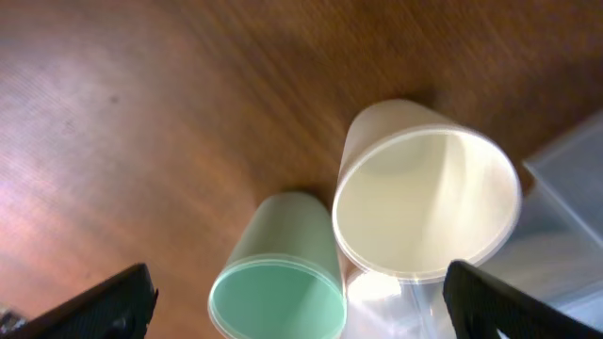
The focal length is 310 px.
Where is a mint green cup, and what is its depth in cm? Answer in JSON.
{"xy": [278, 283], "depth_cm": 21.5}
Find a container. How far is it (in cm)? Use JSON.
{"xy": [575, 179], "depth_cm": 19.9}
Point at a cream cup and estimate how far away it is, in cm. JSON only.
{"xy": [424, 201], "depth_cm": 18.1}
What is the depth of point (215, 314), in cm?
17.3
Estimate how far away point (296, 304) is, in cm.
20.4
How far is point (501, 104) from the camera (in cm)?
18.5
